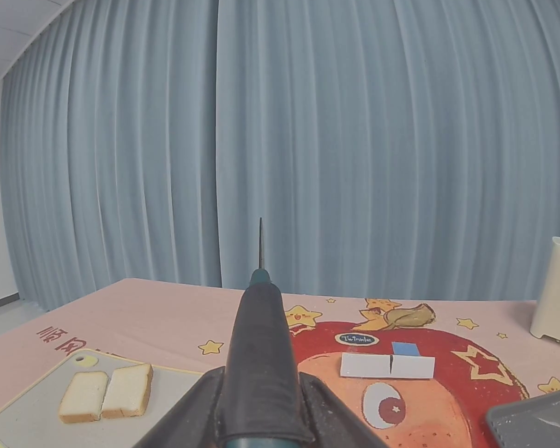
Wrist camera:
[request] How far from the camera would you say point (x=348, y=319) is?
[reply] about 393 mm
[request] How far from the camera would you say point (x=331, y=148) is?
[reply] about 929 mm
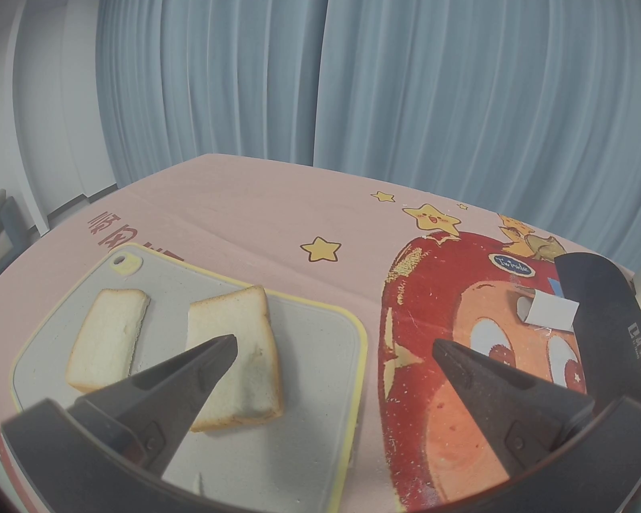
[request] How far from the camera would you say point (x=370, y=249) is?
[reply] about 198 mm
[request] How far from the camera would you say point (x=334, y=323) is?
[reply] about 133 mm
